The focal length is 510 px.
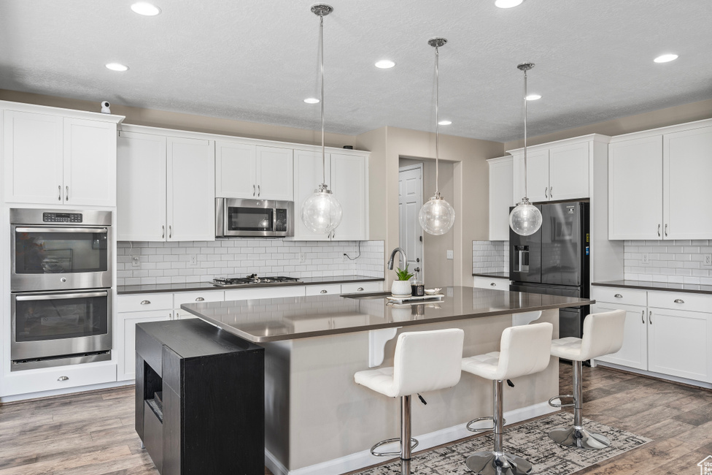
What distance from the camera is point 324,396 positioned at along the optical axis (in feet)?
9.23

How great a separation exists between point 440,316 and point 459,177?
3.96m

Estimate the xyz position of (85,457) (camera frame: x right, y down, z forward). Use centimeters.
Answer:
(-165, 134, 308)

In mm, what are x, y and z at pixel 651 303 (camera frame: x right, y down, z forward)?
(2799, 625, 4781)

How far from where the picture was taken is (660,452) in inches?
124

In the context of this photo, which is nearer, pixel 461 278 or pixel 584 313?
pixel 584 313

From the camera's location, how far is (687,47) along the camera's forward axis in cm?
349

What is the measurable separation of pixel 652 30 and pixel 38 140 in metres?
4.59

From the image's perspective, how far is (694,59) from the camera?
12.2 feet

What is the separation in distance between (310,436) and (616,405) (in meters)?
2.67

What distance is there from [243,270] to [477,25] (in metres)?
3.72

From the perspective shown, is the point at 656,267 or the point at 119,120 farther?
the point at 656,267

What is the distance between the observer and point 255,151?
5426 millimetres

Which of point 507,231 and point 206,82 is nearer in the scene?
point 206,82

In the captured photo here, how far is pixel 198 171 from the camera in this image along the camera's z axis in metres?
5.12

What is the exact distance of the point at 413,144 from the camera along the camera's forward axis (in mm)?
6125

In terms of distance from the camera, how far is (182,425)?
234cm

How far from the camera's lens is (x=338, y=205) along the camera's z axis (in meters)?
3.22

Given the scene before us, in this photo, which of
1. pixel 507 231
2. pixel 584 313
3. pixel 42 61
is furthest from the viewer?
pixel 507 231

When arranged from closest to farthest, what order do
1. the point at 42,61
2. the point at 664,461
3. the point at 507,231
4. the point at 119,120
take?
the point at 664,461 < the point at 42,61 < the point at 119,120 < the point at 507,231

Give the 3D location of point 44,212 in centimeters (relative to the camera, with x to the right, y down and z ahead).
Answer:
(-255, -21, 413)

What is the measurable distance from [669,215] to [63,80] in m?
5.59

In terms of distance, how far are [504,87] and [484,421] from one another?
2766mm
